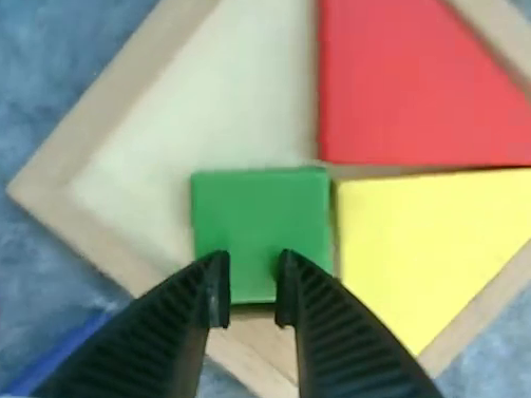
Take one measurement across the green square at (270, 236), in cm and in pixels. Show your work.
Actual size ≈ 3.6 cm
Edges: (193, 240), (331, 234)
Size in the image = √((331 - 193)² + (240 - 234)²) = 138 px
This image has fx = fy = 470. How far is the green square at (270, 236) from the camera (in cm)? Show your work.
Distance from the camera = focal length · actual size / size in the image = 470 · 3.6 / 138 = 12.3 cm
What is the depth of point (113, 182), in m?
0.127
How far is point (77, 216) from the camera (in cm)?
12.1
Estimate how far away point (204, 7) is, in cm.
11.9
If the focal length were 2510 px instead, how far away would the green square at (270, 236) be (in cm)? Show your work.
Distance from the camera = focal length · actual size / size in the image = 2510 · 3.6 / 138 = 65.5 cm
